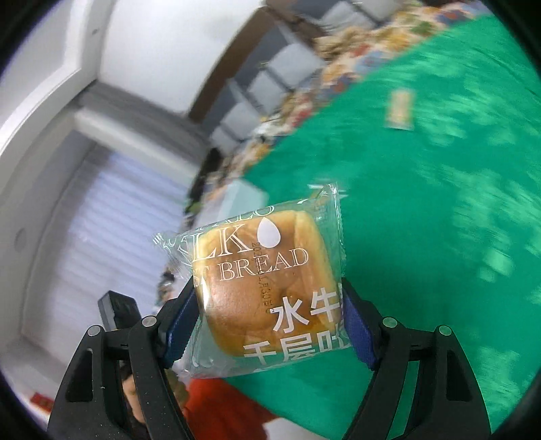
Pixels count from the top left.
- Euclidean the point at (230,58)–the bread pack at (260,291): 1.631 m.
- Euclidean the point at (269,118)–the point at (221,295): 1.396 m.
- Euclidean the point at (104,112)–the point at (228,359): 2.513 m.
